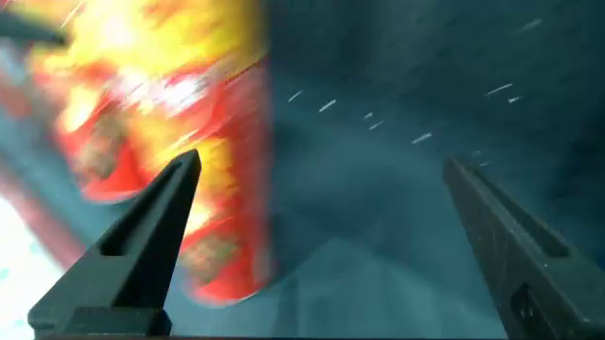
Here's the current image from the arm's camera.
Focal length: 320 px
* **the spot at [327, 214] range from camera:** 12.4 inches
* **the shelf floor @ [381, 286] depth:** 9.9 inches
* **depth at the spot at [312, 189]:** 13.7 inches
* **the spot at [325, 303] camera depth:** 9.4 inches
* **camera depth of the spot at [214, 258]:** 8.2 inches
* **distance camera to the spot at [396, 276]:** 10.3 inches
* **the spot at [463, 206] distance to camera:** 4.2 inches
* **measured distance the spot at [396, 276] to the shelf floor @ [381, 286]:** 0.7 inches
